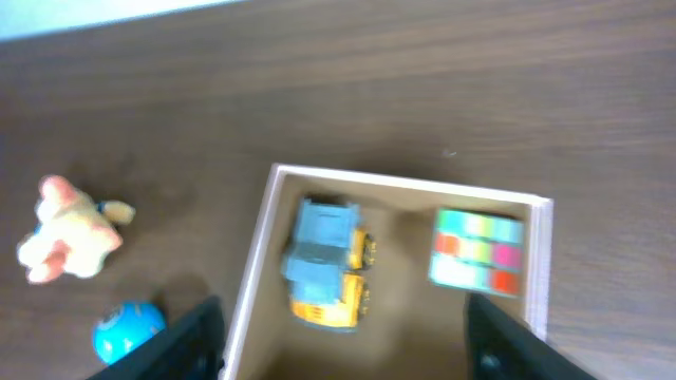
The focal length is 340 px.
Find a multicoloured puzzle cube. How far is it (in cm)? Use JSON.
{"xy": [477, 248], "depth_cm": 25.7}
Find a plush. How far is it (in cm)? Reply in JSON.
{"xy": [74, 239], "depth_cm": 34.3}
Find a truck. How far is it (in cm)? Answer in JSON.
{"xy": [330, 252], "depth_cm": 26.6}
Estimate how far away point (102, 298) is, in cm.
38.4
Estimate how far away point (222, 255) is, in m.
0.367
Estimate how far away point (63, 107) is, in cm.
49.4
